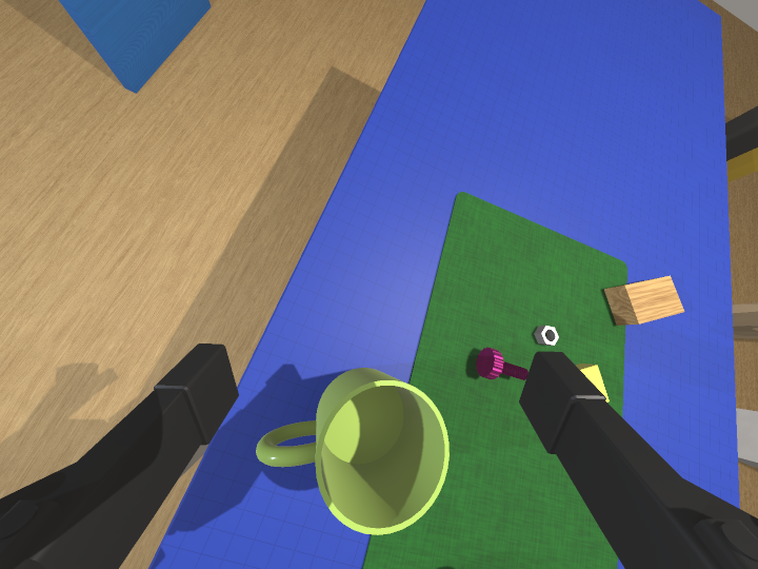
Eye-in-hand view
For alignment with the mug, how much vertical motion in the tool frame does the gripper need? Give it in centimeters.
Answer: down 15.5
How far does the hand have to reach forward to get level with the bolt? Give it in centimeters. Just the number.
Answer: 11.9
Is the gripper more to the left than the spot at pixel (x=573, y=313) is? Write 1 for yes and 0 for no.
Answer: 1
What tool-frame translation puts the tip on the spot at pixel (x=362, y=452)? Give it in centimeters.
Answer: left 1.5, down 15.5, forward 7.2
